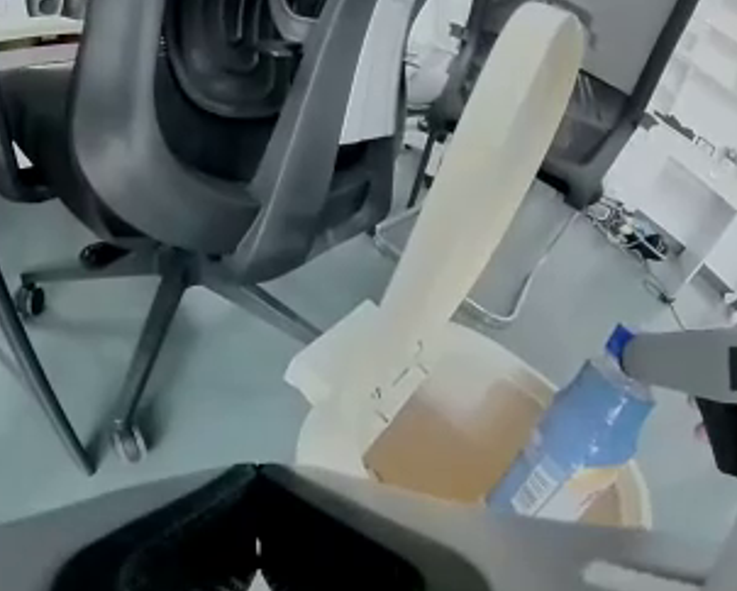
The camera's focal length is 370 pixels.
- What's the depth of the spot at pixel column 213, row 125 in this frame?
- 295 mm
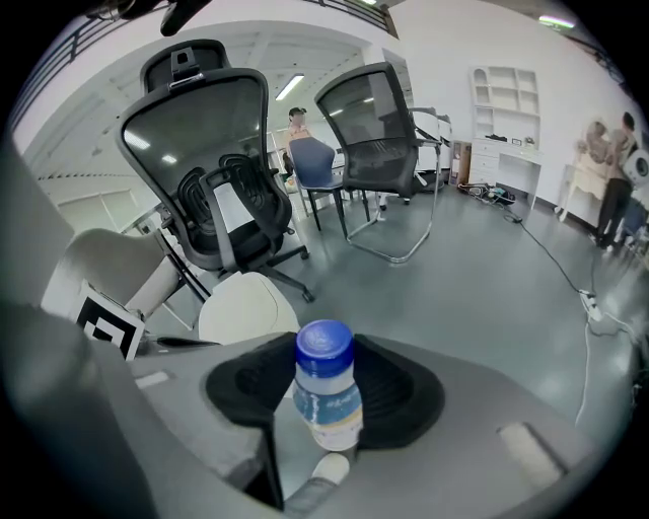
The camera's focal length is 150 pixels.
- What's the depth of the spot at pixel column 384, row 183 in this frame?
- 699 mm
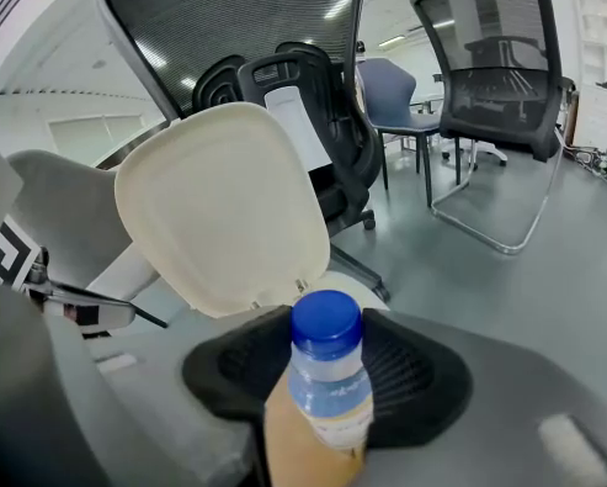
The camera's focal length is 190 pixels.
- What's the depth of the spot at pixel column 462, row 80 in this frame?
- 383 mm
